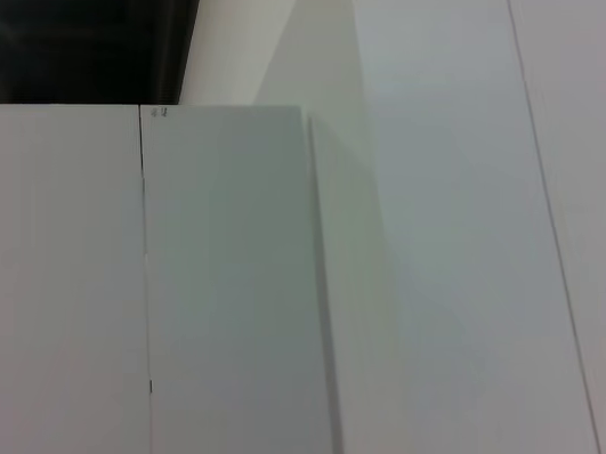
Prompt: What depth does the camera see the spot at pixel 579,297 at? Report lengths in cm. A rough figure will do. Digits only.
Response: 64

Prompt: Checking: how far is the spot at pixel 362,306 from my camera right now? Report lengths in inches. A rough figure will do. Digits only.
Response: 47

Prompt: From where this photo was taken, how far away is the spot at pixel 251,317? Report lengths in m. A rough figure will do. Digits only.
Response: 1.36

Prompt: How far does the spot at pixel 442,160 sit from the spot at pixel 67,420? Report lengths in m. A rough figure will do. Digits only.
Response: 0.83

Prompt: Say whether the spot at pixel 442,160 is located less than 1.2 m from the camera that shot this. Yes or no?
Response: Yes.

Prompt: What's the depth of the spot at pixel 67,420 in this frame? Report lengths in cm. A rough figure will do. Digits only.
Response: 125

